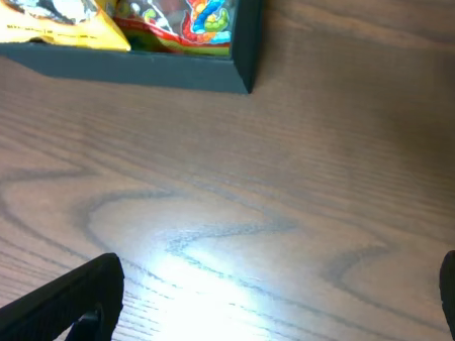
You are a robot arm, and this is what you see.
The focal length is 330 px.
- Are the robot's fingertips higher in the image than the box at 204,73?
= no
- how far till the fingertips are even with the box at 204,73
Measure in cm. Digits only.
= 18.7
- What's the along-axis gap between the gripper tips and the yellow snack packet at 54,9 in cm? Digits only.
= 19.1
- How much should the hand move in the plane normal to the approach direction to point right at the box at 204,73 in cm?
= 5.7 left and 2.5 up
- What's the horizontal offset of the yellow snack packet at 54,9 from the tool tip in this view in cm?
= 16.6 left
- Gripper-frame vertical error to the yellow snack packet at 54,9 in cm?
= 7.1 up
